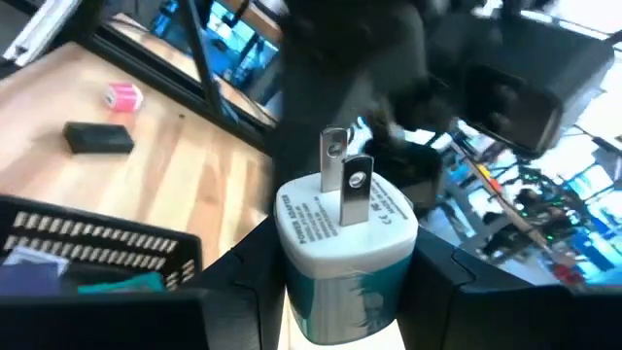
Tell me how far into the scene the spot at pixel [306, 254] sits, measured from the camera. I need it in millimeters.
63 mm

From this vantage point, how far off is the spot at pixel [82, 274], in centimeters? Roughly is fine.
26 cm

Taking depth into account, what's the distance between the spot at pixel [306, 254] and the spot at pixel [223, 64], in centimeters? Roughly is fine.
247 cm

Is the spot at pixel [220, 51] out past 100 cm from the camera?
yes

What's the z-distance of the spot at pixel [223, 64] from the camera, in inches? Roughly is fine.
91 in

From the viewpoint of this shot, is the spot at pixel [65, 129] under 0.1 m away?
no

